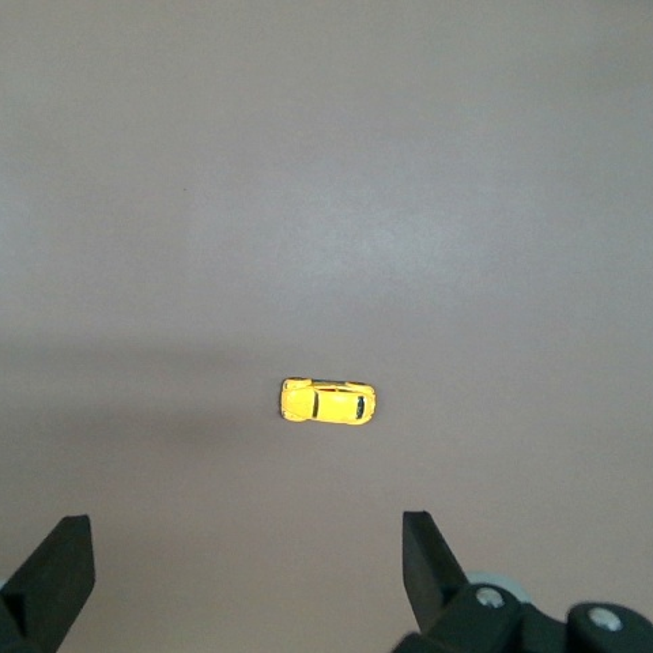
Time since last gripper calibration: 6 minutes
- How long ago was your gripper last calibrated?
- 6 minutes ago
- Which way should I jog the tool to line it up with the car @ (x=328, y=402), left or right?
- It's right for the car @ (x=328, y=402).
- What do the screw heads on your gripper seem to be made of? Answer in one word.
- Metal
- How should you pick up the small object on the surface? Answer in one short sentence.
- Grip it gently across its narrow sides so it doesn't roll away.
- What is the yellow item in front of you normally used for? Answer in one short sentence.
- It is normally used for play, such as being rolled along a surface.
